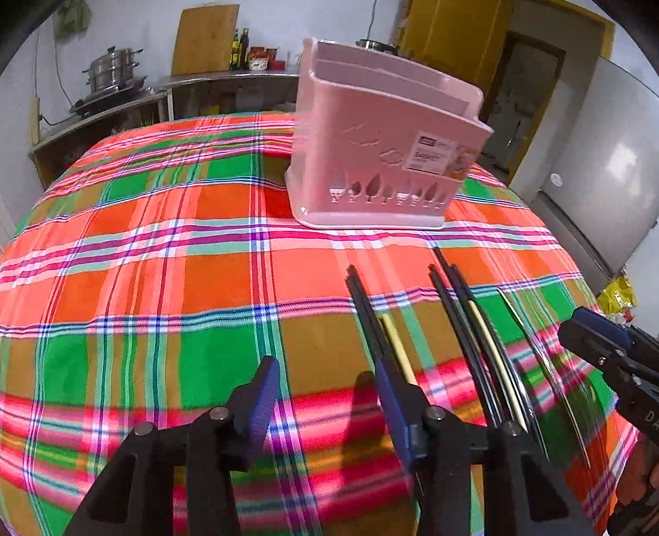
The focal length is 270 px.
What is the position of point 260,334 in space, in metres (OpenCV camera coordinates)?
(-0.037, 0.035, 0.134)

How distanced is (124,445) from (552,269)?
1.247 feet

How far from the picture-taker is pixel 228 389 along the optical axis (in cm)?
11.1

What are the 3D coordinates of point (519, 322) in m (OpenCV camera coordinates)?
(0.156, 0.040, 0.172)

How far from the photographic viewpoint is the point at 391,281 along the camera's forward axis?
17.6cm

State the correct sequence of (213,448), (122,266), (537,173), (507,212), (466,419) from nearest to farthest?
(213,448), (466,419), (122,266), (507,212), (537,173)

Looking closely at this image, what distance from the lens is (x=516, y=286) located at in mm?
201

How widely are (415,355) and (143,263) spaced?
0.605 ft

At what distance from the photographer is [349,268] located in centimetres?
17.6

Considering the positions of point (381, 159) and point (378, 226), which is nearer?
point (381, 159)

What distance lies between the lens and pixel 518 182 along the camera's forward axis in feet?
7.495

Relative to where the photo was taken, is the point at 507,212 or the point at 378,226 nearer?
the point at 378,226

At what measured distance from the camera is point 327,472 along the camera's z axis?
0.300ft

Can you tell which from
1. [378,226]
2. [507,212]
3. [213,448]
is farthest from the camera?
[507,212]

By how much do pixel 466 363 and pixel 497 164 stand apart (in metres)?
4.043

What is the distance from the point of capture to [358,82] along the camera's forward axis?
0.525 ft

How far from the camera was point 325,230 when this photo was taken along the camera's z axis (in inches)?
8.01

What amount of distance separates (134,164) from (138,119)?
976mm

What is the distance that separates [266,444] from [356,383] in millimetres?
55

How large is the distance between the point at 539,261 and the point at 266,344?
29.9 centimetres

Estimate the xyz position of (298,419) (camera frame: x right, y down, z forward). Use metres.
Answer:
(-0.015, 0.069, 0.107)

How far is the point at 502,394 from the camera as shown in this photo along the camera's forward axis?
128mm
